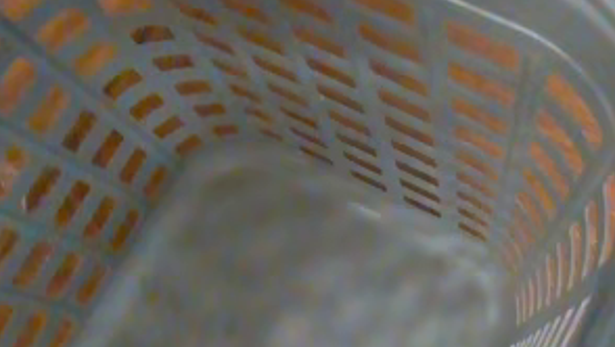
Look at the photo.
distance camera to pixel (151,97) (inches): 16.2
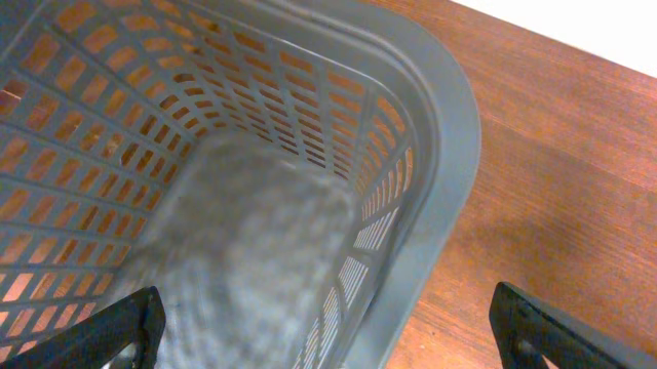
distance camera to pixel (524,223) (inches): 16.0
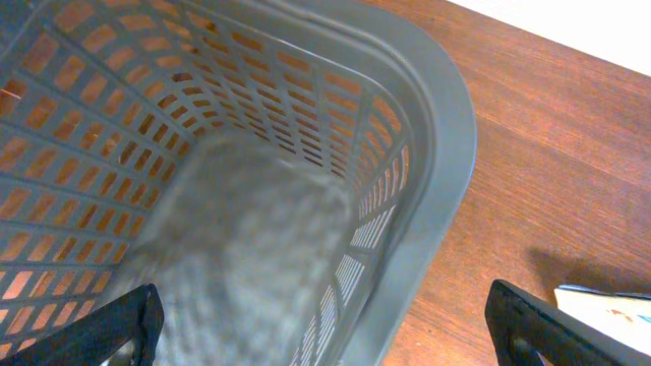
distance camera to pixel (74,248) (inches): 12.7
